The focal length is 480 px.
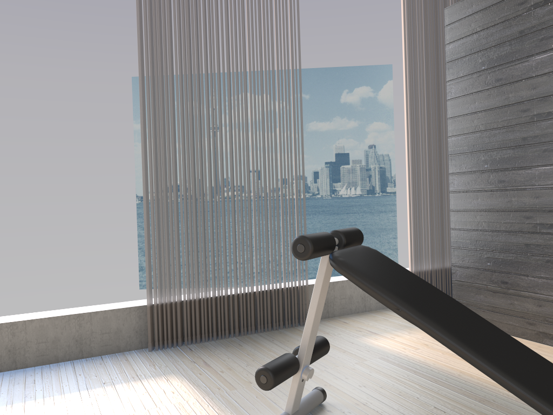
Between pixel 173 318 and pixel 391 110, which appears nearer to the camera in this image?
pixel 173 318

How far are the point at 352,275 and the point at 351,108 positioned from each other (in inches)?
1255

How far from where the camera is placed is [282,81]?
10.6 feet

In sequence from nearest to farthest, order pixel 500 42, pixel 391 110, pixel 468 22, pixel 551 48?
pixel 551 48, pixel 500 42, pixel 468 22, pixel 391 110

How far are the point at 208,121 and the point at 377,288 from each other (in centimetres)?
188

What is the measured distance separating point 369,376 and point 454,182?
1.56 metres

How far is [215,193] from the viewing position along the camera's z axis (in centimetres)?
301

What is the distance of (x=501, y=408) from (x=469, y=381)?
29 cm

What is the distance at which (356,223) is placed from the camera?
32319 mm

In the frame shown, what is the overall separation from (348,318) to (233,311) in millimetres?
880

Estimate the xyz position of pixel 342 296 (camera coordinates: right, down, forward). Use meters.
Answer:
(0.49, 0.66, 3.54)

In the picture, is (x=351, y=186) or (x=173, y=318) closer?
(x=173, y=318)

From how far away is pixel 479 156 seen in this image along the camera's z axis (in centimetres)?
306

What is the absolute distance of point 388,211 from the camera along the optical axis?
3219cm

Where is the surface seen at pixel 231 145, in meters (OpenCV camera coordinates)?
(-0.29, -0.40, 3.07)

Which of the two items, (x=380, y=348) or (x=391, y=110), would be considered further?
(x=391, y=110)

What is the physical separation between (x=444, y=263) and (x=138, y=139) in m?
31.5

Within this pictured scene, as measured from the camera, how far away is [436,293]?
63.6 inches

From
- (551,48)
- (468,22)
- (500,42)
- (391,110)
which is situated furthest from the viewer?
(391,110)

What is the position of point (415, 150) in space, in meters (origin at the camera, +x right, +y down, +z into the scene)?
(1.10, -0.45, 3.80)

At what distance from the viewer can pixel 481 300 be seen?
3.09 m

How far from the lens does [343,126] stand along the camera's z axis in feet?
106

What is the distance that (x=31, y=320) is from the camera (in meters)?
2.61
